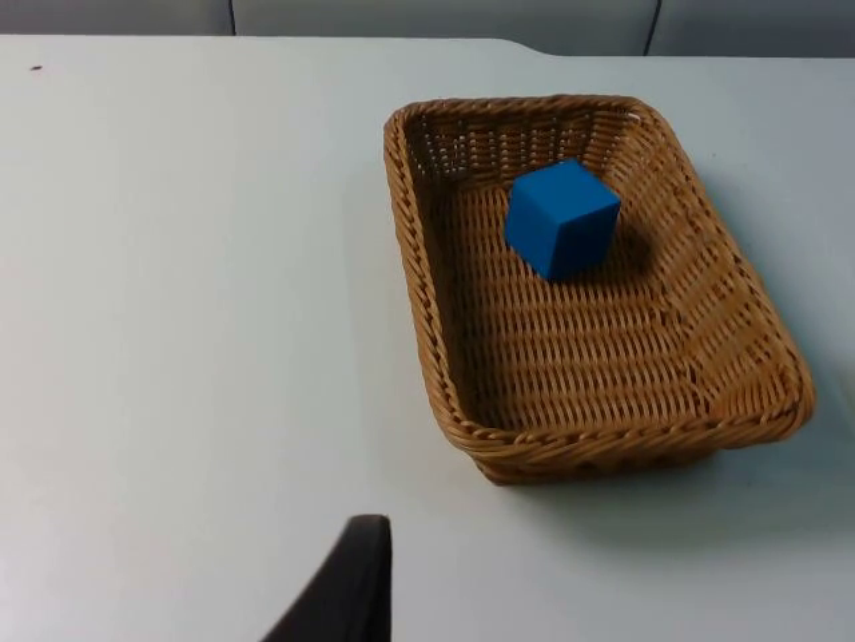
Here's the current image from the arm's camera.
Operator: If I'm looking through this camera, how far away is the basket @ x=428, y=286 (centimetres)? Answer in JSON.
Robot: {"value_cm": 46.3}
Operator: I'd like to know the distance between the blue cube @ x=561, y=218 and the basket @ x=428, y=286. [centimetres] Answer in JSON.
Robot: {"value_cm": 10.4}
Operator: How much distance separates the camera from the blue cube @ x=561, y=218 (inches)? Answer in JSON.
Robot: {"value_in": 20.0}
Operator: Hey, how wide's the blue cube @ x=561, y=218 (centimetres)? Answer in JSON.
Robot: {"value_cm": 8.2}
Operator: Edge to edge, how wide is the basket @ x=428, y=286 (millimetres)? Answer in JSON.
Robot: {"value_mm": 200}
